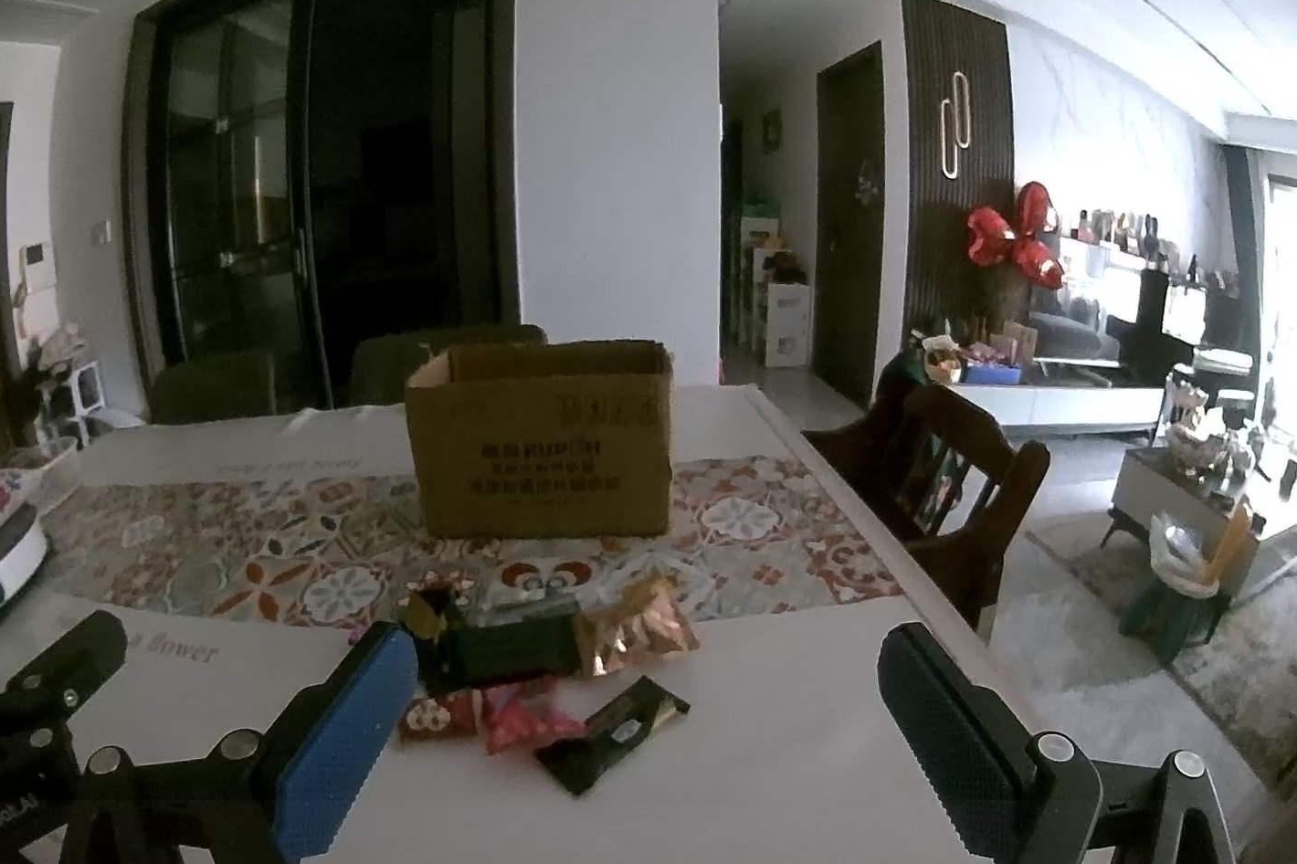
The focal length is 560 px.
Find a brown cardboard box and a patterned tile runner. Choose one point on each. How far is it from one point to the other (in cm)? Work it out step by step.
Brown cardboard box: pixel (530, 440), depth ~ 46.6 cm
Patterned tile runner: pixel (758, 535), depth ~ 50.9 cm
Offset across the image ~ 21.8 cm
Depth offset = 50.9 - 46.6 = 4.3 cm
Total distance = sqrt(offset across the image**2 + depth offset**2) = sqrt(21.8**2 + 4.3**2) = 22.2 cm
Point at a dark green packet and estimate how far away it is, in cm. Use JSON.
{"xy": [627, 721], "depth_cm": 30.2}
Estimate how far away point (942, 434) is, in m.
0.685
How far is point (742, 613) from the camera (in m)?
0.409
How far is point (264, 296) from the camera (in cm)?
156.8
